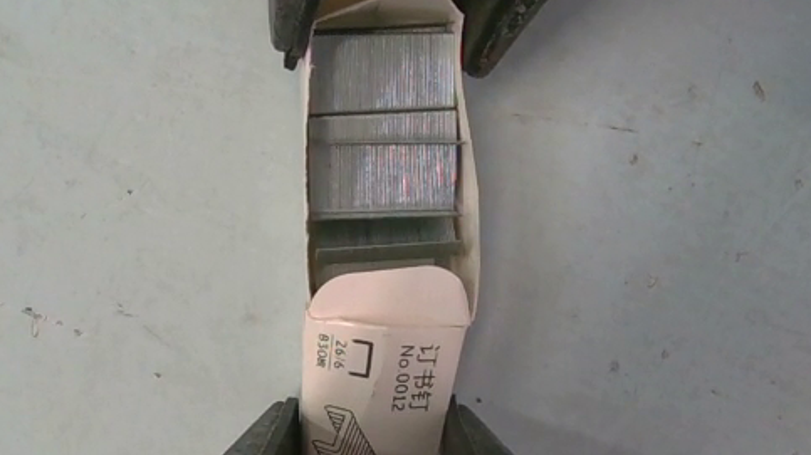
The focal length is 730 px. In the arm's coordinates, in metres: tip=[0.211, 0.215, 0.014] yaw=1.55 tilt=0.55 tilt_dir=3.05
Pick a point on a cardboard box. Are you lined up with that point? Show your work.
Cardboard box: pixel (387, 316)
Going straight down, the gripper lands at: (367, 416)
Offset right in the image: about 0.002 m
Offset up in the image: about 0.026 m
Image right, in the arm's axes = (cos(yaw), sin(yaw)) = (cos(1.55), sin(1.55)) = (0.021, 1.000)
Image up, in the arm's axes = (-sin(yaw), cos(yaw)) = (-1.000, 0.021)
Move = offset right * image right + offset up * image up = 0.002 * (0.021, 1.000) + 0.026 * (-1.000, 0.021) = (-0.026, 0.003) m
Target = tip + move = (0.211, 0.215) + (-0.026, 0.003) = (0.185, 0.218) m
Length of the move = sqrt((-0.026)^2 + 0.003^2) = 0.026 m
Lined up (within 0.02 m)? 0.026 >= 0.02, so no
